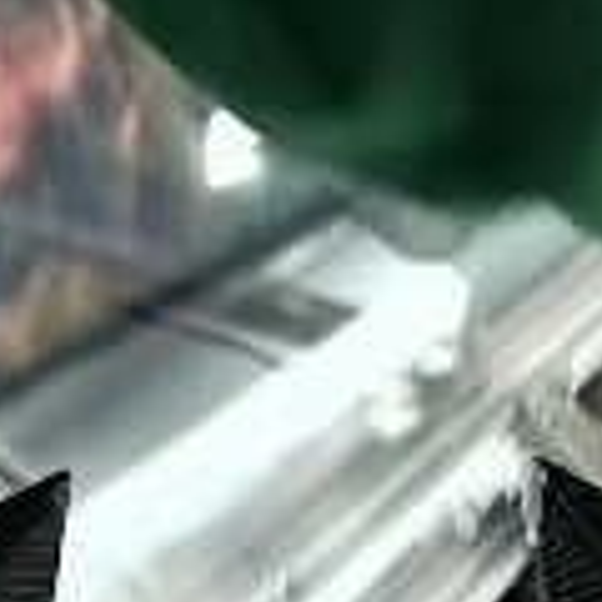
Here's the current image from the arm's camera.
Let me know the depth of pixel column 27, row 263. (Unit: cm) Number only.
25.5
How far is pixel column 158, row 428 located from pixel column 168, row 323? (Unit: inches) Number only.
1.1
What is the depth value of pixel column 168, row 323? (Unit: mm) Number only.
311
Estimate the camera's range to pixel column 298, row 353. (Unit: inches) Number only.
13.6
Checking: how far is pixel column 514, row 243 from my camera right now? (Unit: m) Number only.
0.429
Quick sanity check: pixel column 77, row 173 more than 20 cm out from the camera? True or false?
true
